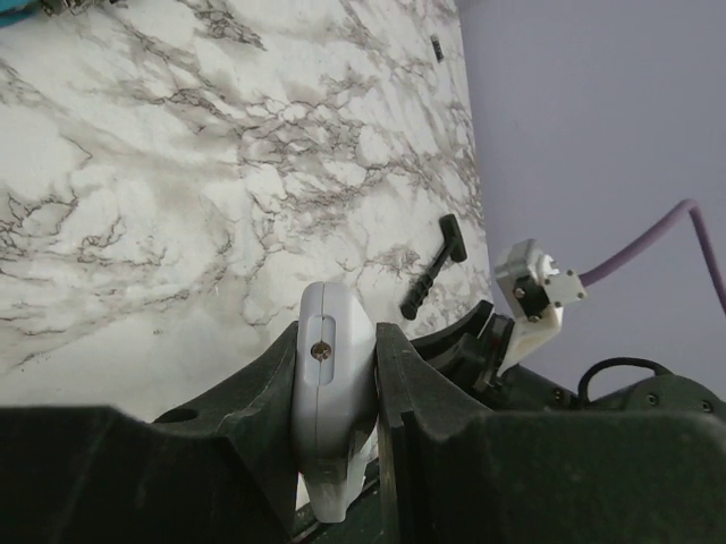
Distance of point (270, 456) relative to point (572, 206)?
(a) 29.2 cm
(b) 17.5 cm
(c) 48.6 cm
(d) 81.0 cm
d

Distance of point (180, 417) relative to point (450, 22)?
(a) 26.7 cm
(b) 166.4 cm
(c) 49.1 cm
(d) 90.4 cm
d

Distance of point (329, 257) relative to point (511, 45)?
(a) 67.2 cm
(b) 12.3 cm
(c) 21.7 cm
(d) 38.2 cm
a

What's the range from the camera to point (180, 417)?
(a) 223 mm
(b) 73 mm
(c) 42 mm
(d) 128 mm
b

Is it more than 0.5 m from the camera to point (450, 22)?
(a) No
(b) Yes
b

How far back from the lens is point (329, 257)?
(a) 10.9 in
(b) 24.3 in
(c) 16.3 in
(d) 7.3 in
c

